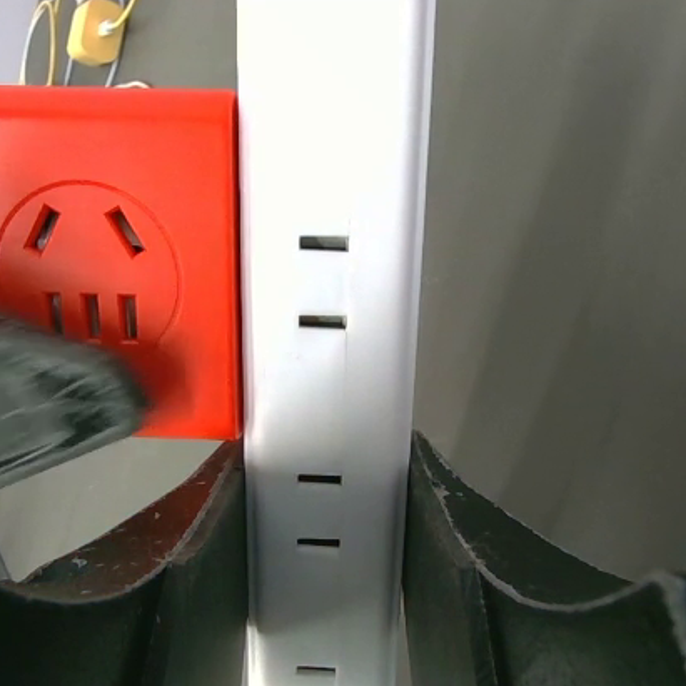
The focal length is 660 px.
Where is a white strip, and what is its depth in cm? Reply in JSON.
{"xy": [336, 27], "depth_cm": 9.4}
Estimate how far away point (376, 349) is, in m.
0.11
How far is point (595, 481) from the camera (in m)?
0.19
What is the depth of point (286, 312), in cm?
10.5
